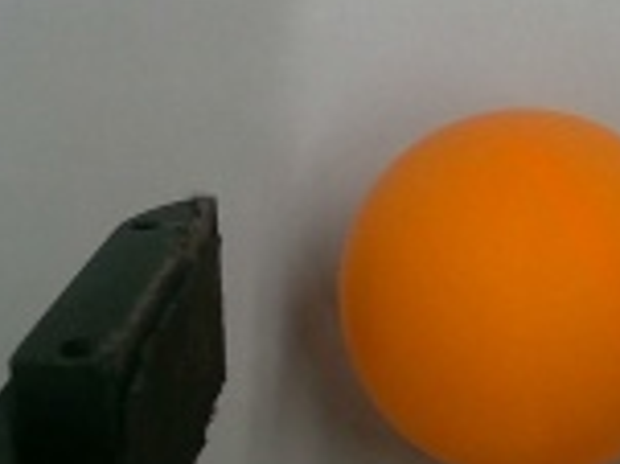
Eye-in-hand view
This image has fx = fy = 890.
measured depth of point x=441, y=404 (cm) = 9
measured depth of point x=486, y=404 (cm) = 9
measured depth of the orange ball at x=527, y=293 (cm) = 9
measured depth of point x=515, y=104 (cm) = 12
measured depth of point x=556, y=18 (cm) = 12
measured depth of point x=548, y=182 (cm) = 9
